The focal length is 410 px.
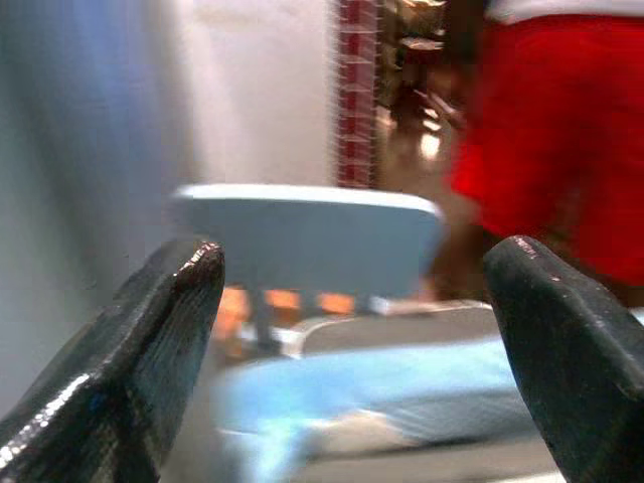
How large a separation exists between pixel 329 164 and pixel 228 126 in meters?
0.240

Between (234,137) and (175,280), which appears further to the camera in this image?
(234,137)

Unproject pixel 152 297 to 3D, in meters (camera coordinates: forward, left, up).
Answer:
(0.069, 0.029, -0.010)

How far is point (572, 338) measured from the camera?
0.224ft

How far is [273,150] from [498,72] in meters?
0.512

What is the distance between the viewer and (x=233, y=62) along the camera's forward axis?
0.835m

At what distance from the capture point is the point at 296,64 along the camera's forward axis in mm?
823

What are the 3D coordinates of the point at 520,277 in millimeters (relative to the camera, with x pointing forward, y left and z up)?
(85, -42, -9)

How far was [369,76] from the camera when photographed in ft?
2.667

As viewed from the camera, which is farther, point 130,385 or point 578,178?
point 578,178

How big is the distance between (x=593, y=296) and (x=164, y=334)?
75 millimetres

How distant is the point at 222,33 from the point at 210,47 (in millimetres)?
39

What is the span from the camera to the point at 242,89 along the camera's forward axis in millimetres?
857

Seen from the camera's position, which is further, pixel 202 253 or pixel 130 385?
pixel 202 253

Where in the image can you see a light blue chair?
(313, 236)

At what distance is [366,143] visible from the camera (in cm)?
87.5

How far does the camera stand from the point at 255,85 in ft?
2.791

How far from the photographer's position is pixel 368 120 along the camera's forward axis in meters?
0.849
